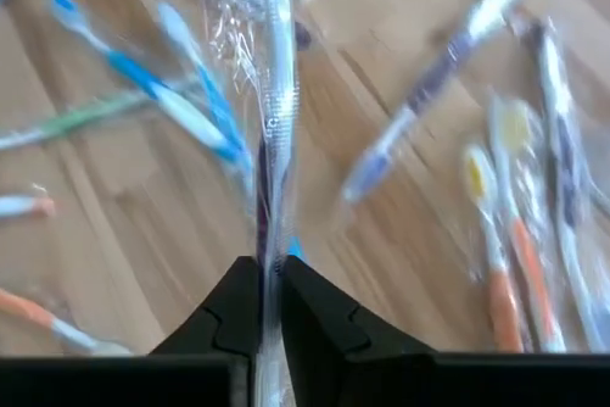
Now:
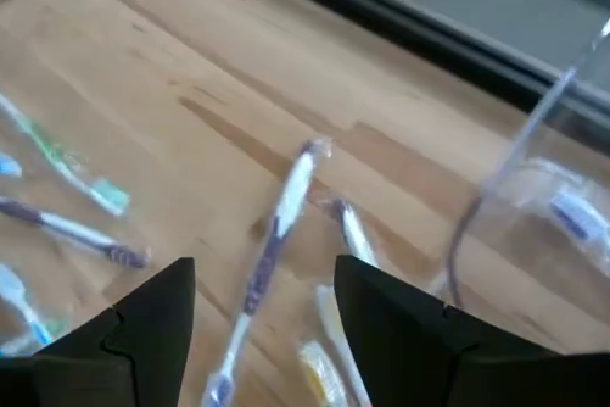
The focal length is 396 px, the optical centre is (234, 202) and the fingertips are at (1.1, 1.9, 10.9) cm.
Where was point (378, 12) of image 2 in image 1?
out of view
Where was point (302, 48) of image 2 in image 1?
out of view
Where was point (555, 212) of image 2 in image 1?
out of view
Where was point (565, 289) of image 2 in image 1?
out of view
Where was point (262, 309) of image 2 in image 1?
[427, 114]
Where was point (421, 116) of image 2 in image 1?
out of view
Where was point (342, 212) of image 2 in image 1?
[539, 38]
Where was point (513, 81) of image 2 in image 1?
out of view
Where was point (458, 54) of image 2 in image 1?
out of view
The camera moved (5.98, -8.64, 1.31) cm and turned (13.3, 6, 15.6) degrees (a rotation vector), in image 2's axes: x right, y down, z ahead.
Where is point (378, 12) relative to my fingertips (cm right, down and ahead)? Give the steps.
Match in image 1: out of view, so can't triangulate
Estimated depth ≈ 29.8 cm
Right of the camera = (x - centre x) × depth / focal length = (378 - 234) × 29.8 / 396 = 10.8 cm
Down from the camera = (y - centre y) × depth / focal length = (12 - 202) × 29.8 / 396 = -14.3 cm
From the fingertips = (right, down, depth) - fingertips = (10.8, -14.3, 29.8) - (1.1, 1.9, 10.9) = (9.7, -16.2, 18.9) cm
Would closing now pinch that exact spot? no
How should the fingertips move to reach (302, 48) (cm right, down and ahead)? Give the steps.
Match in image 1: out of view, so can't triangulate
Estimated depth ≈ 31.0 cm
Right of the camera = (x - centre x) × depth / focal length = (302 - 234) × 31.0 / 396 = 5.3 cm
Down from the camera = (y - centre y) × depth / focal length = (48 - 202) × 31.0 / 396 = -12.1 cm
From the fingertips = (right, down, depth) - fingertips = (5.3, -12.1, 31.0) - (1.1, 1.9, 10.9) = (4.2, -14.0, 20.1) cm
Would closing now pinch that exact spot? no
